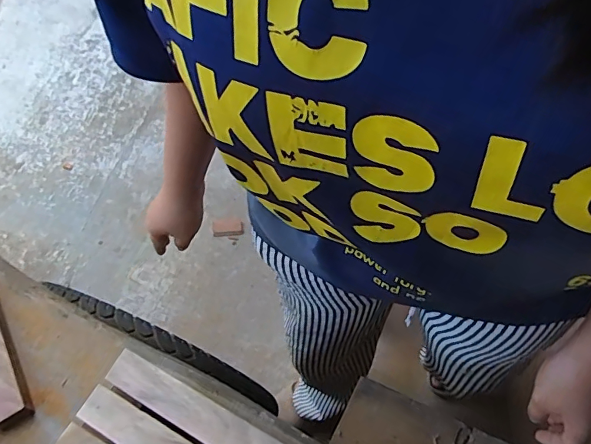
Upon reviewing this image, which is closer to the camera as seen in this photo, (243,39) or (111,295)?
(243,39)

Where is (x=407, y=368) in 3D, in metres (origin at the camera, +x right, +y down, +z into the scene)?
(0.312, 0.410, 1.275)

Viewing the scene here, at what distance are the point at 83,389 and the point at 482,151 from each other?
1.938ft

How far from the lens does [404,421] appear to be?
21.95 inches

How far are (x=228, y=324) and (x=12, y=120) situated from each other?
3.935 feet

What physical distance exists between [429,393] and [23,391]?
94.6 centimetres

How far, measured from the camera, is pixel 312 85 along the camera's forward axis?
0.599 ft

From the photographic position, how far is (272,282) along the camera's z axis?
4.614 feet

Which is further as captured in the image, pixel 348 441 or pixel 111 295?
pixel 111 295

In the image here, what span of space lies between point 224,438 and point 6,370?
0.34 meters

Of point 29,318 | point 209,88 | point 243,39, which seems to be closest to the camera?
point 243,39

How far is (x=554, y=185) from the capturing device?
6.61 inches

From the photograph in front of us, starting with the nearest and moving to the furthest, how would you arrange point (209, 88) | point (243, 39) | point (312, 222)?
point (243, 39), point (209, 88), point (312, 222)

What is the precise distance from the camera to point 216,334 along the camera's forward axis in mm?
1312

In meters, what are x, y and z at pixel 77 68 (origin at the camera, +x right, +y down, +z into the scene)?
(-0.871, -0.615, 1.941)

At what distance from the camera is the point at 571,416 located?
1.348 feet

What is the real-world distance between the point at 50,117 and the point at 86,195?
42.9 cm

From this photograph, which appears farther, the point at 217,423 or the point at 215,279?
the point at 215,279

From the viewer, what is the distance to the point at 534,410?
44.8 centimetres

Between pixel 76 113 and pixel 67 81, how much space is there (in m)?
0.18

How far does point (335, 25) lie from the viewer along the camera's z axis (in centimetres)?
16.7

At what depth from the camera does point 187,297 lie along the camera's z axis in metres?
1.39

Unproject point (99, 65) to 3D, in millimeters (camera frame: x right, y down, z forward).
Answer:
(-783, -626, 1940)
